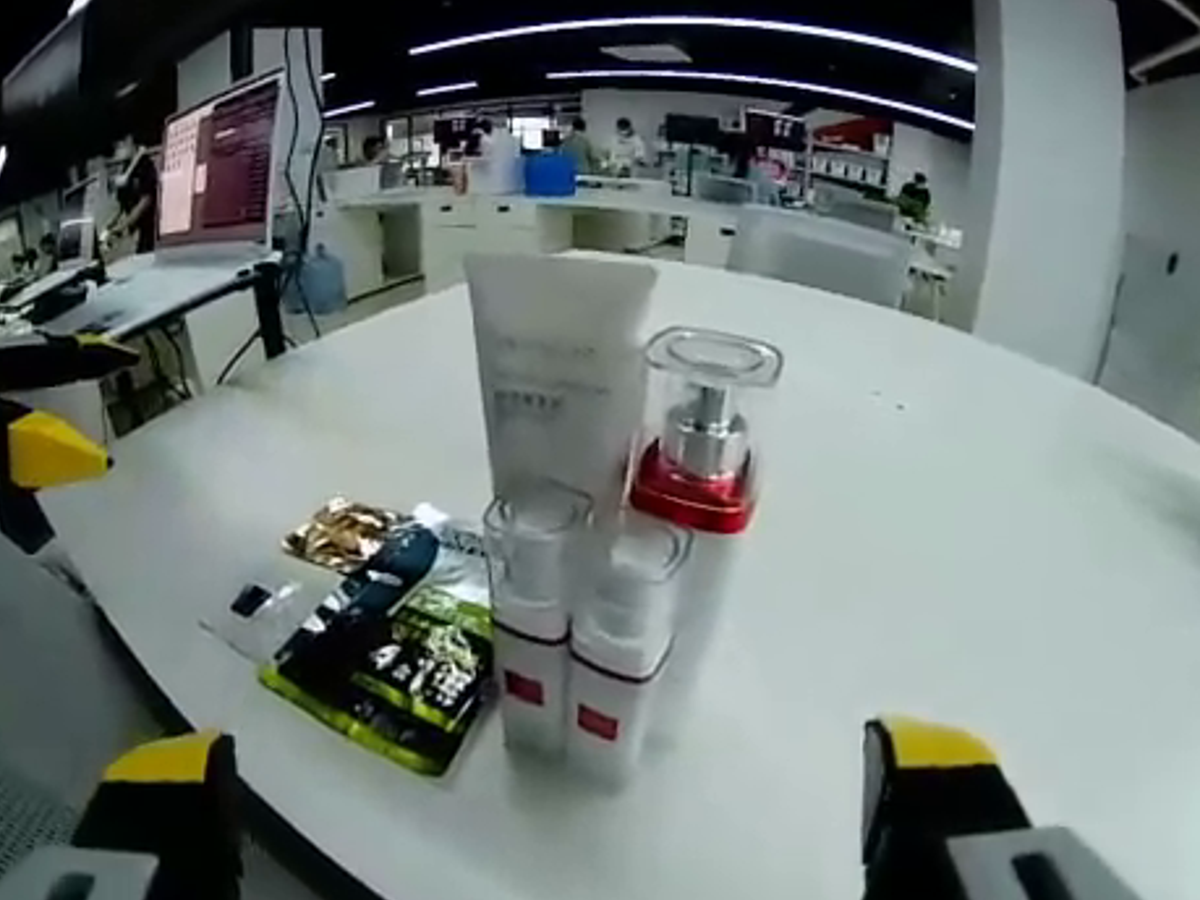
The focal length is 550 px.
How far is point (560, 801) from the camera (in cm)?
19.6
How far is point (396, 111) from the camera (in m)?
4.667
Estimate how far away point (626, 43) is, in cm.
398.5
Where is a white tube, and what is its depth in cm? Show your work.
Pixel: (560, 320)
Edge pixels: (545, 478), (561, 256)
Size in pixels = √((561 - 545)² + (478 - 256)²) = 223 px
Actual size ≈ 6.8 cm
Depth = focal length × actual size / size in pixels = 550 × 6.8 / 223 = 16.8 cm
